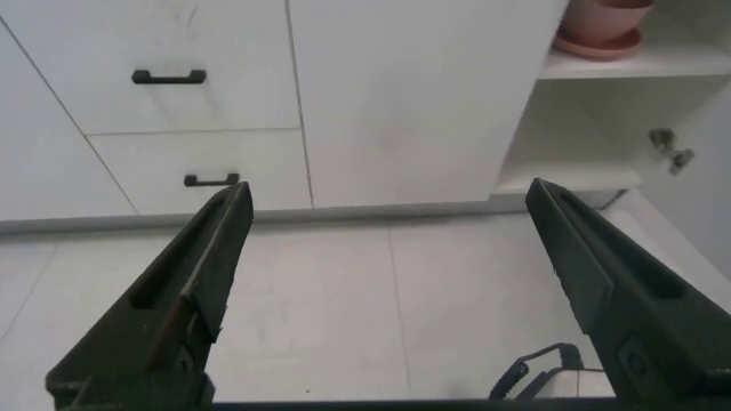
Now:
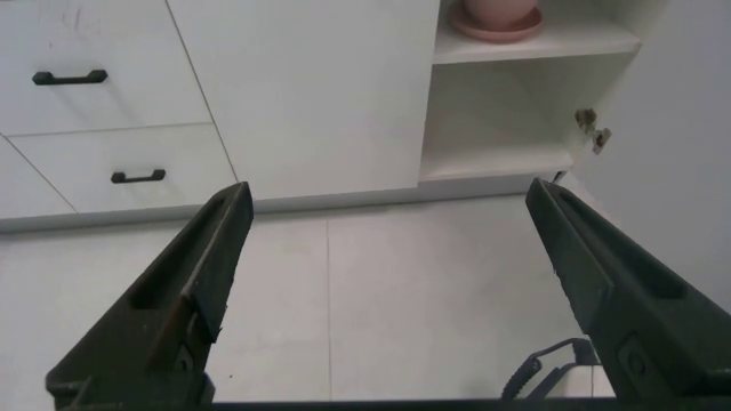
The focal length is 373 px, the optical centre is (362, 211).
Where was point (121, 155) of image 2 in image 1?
[199, 158]
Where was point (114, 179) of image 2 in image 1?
[186, 182]
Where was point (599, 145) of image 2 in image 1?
[677, 166]
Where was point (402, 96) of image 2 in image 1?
[496, 110]
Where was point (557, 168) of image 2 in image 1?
[622, 186]
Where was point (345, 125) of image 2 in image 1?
[433, 136]
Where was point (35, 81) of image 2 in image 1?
[134, 80]
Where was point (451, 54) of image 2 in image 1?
[553, 69]
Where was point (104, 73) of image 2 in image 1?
[204, 74]
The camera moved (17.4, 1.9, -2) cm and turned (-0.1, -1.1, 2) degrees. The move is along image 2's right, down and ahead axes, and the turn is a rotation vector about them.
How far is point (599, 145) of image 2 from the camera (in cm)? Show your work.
In image 1: (677, 166)
Lens distortion: too large to triangulate
Depth ≈ 77.9 cm
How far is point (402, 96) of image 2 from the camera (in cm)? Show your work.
In image 1: (496, 110)
Lens distortion: small
Without the rotation = (496, 110) rotated by (0.1, 1.1, -2) degrees = (501, 104)
Disparity in x = 501 - 402 = 99 px
Pixels from centre = 501 - 362 = 139 px
Depth = (focal length * move right - pixels from centre * move ahead) / disparity = (373 * 17.4 - 139 * (-2)) / 99 = (6490.2 - (-278)) / 99 = 6768.2 / 99 = 68.4 cm
